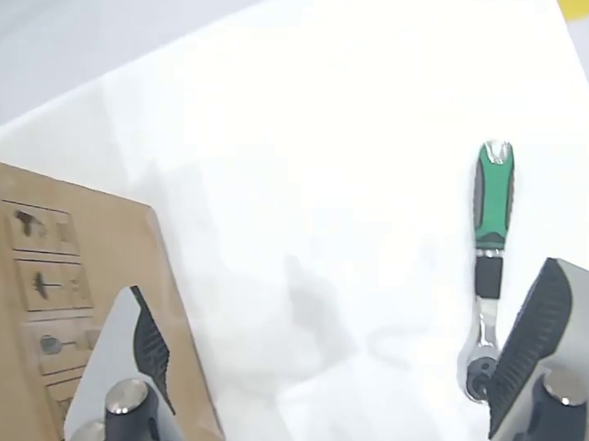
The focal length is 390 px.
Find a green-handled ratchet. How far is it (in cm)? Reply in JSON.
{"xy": [493, 177], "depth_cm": 29.2}
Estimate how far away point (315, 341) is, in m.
0.339
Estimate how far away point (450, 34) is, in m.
0.330
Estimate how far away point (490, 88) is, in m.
0.321
